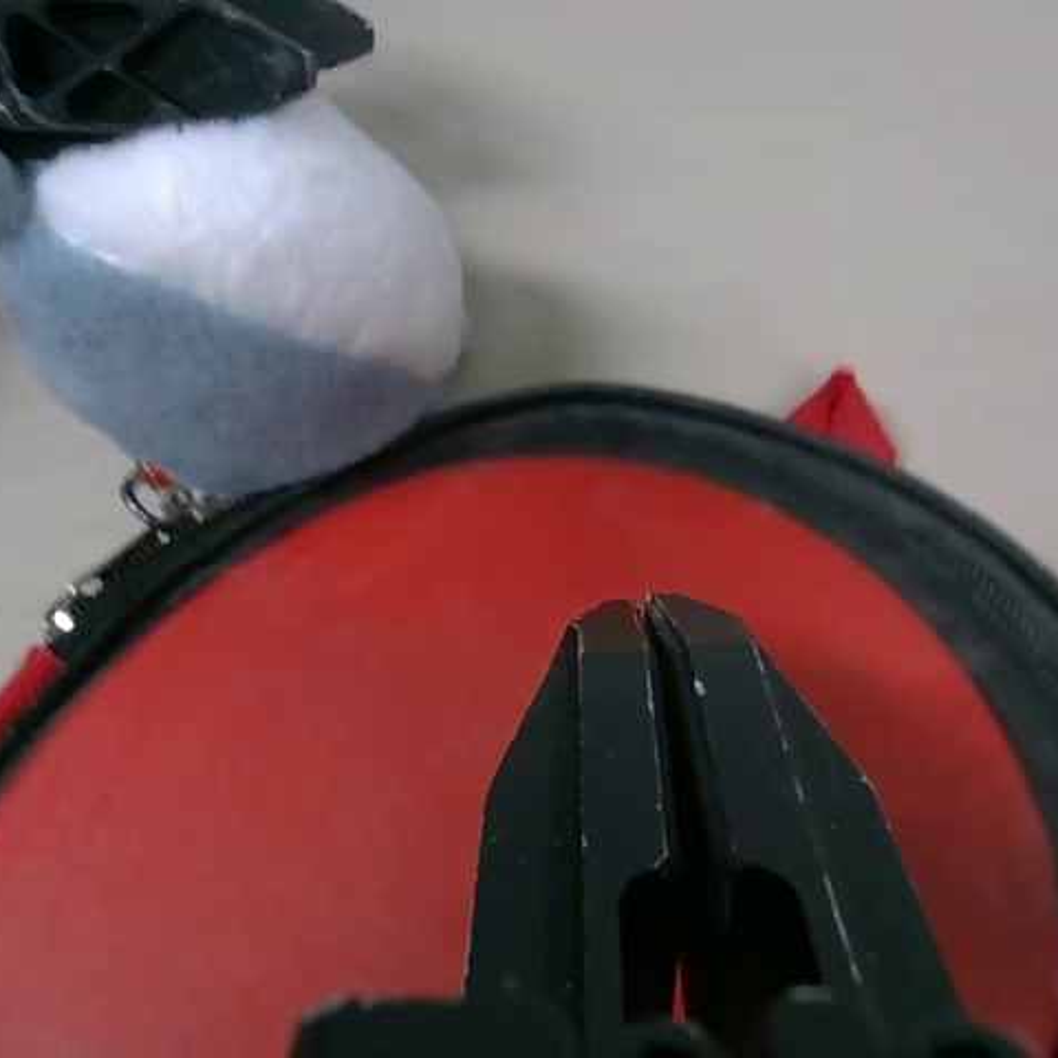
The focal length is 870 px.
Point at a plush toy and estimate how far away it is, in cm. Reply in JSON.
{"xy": [232, 292], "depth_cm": 12.6}
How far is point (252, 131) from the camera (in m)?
0.125
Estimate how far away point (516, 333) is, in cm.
18.9
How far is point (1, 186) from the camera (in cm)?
11.6
